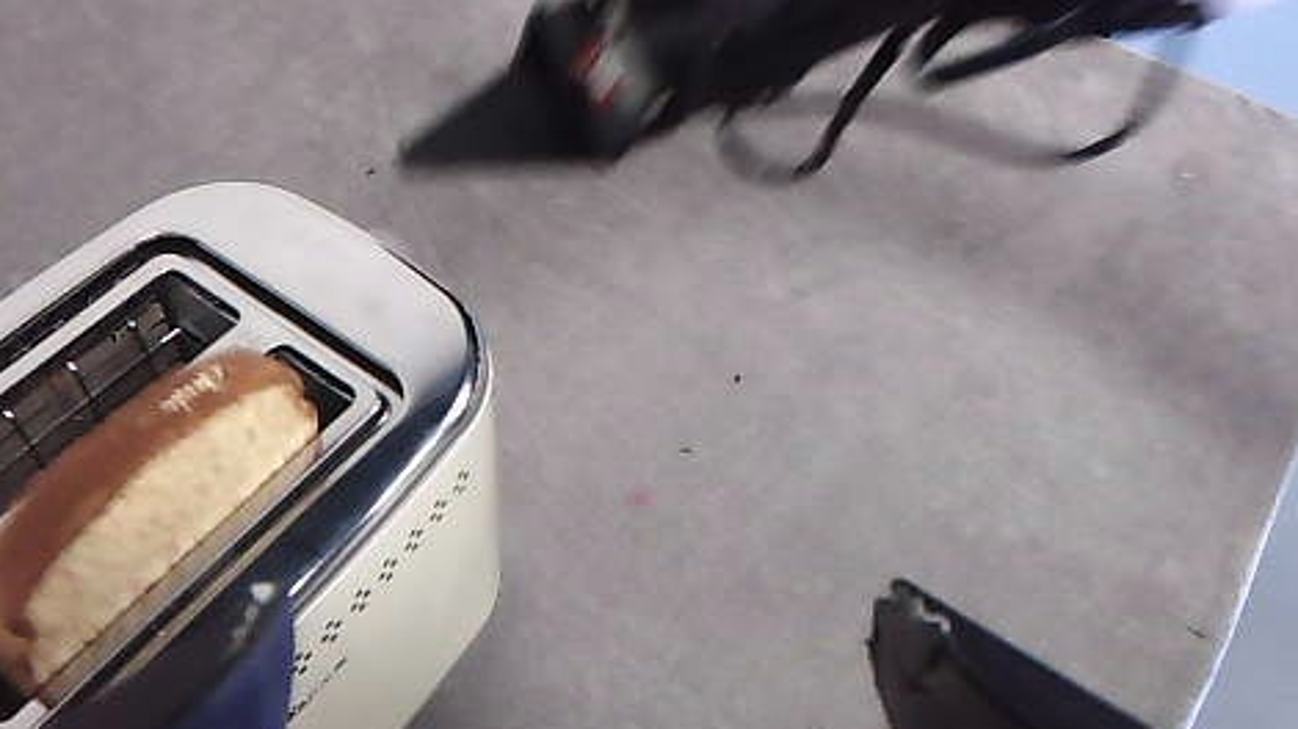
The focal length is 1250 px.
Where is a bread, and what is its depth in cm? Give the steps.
Location: (142, 512)
Endpoints: (77, 441), (181, 559)
Apparent span = √((181 - 77)² + (559 - 441)²) = 157 px
Physical span ≈ 4.4 cm
Distance = focal length × physical span / apparent span = 1250 × 4.4 / 157 = 35.0 cm
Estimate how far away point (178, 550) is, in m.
0.36
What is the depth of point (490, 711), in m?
0.53
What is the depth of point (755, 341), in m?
0.66
